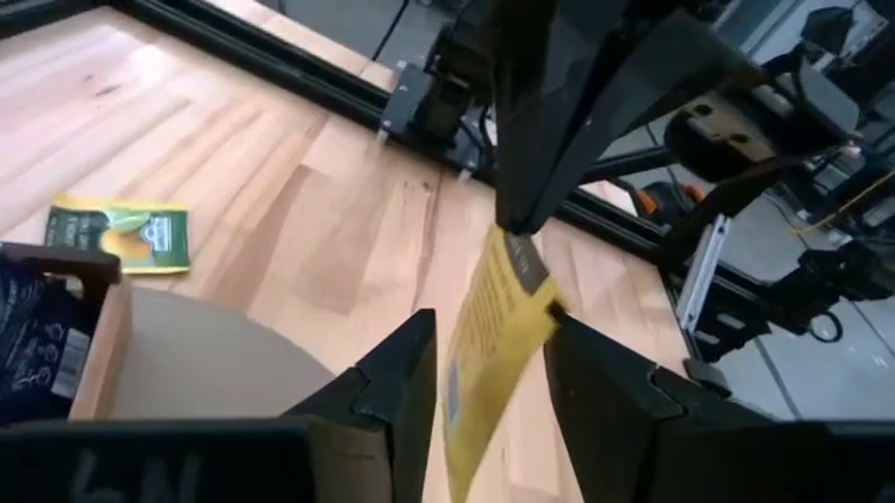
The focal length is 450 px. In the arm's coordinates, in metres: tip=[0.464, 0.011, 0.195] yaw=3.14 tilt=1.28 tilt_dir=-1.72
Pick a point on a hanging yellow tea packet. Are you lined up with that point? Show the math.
Hanging yellow tea packet: at (492, 336)
Spot straight below the gripper: (471, 362)
Offset right in the image ≈ 0.005 m
Offset up in the image ≈ 0.008 m
Image right, in the arm's axes = (cos(yaw), sin(yaw)) = (cos(3.14), sin(3.14)) = (-1.000, 0.002)
Image up, in the arm's axes = (-sin(yaw), cos(yaw)) = (-0.002, -1.000)
Move = offset right × image right + offset up × image up = 0.005 × (-1.000, 0.002) + 0.008 × (-0.002, -1.000) = (-0.005, -0.008) m
Target = tip + move = (0.464, 0.011) + (-0.005, -0.008) = (0.459, 0.003) m
Distance to move = √((-0.005)² + (-0.008)²) = 0.009 m
Lined up (within 0.02 m)? 0.009 < 0.02, so yes
